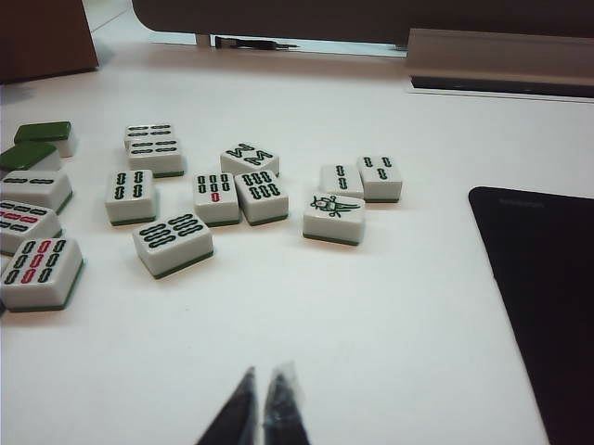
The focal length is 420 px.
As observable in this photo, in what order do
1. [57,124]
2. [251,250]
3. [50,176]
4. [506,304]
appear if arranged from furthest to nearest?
1. [57,124]
2. [50,176]
3. [251,250]
4. [506,304]

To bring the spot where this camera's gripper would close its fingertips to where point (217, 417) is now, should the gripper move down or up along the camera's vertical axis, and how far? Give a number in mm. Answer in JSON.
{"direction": "down", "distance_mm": 56}

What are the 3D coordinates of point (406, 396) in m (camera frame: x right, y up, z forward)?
(0.054, -0.091, 0.223)

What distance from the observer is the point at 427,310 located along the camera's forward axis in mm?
271

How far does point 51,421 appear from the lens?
20.5cm

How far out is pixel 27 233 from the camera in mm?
280

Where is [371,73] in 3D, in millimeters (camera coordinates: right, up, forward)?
(99, 223, 628)

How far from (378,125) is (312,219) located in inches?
8.70

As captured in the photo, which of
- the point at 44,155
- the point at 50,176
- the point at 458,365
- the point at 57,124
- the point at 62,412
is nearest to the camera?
the point at 62,412

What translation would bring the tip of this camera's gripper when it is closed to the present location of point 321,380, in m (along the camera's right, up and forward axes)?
(0.018, -0.047, 0.133)

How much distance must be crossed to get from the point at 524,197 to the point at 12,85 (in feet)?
1.991

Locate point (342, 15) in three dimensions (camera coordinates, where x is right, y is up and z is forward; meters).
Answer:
(0.058, 0.319, 0.648)

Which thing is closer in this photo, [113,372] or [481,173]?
[113,372]

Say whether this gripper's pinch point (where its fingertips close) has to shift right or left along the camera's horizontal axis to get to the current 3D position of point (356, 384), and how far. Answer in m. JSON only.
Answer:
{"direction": "right", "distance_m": 0.037}

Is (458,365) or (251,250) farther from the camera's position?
(251,250)

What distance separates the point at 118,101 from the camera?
0.509 meters

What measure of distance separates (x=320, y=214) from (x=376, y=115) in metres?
0.244

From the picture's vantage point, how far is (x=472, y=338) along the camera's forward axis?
0.835 ft

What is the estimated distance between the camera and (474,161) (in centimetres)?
42.7

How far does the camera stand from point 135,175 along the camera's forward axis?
339mm

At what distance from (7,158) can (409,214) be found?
0.338 meters

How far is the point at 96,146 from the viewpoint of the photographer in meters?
0.421

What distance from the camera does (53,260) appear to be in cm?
26.0

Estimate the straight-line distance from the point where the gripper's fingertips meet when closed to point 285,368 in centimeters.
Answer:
14.4

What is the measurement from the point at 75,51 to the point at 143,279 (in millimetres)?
429

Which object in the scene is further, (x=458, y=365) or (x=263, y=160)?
(x=263, y=160)

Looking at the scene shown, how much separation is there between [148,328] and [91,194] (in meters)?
0.162
